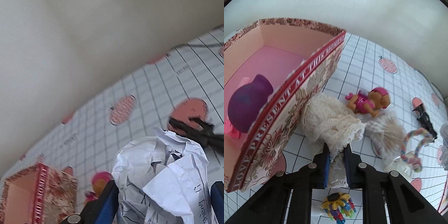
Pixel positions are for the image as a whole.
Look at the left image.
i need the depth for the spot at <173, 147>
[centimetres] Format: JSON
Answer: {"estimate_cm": 10.5}
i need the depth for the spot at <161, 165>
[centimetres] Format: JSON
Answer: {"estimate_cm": 9.9}
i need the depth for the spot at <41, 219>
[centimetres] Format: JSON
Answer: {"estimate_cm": 25.6}
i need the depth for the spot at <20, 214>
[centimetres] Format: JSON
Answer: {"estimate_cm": 39.6}
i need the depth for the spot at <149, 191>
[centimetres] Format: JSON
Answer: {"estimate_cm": 8.3}
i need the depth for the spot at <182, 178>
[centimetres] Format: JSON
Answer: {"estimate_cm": 8.8}
